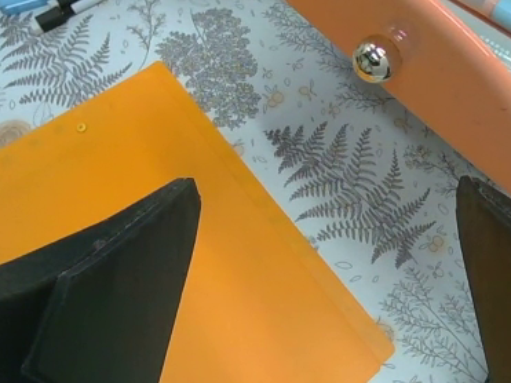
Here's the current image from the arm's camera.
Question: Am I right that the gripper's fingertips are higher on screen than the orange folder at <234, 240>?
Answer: Yes.

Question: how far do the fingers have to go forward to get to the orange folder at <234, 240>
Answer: Roughly 115 millimeters.

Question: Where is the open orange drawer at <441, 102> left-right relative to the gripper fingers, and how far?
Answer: 52 millimeters to the right.

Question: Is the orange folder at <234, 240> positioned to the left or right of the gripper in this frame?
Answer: Left.

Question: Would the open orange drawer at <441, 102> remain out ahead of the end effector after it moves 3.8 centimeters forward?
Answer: Yes.

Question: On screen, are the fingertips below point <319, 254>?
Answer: No.

